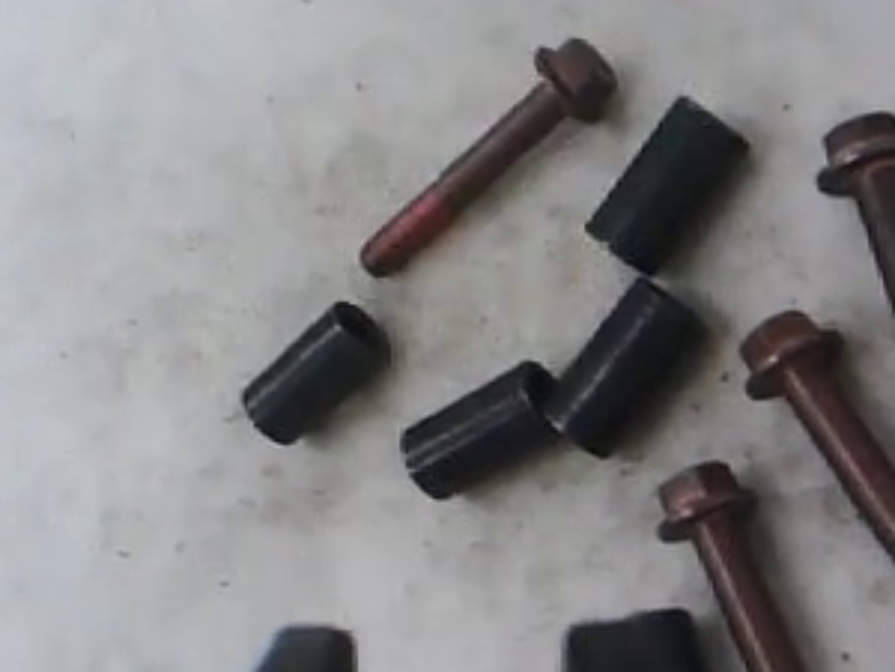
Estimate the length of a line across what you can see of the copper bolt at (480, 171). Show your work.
Physical size ≈ 7.4 cm
Edge pixels: (375, 277), (599, 53)
Apparent size = √((599 - 375)² + (277 - 53)²) = 317 px
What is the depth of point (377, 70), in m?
0.36
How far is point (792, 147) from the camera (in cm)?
29.1
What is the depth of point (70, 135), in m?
0.42
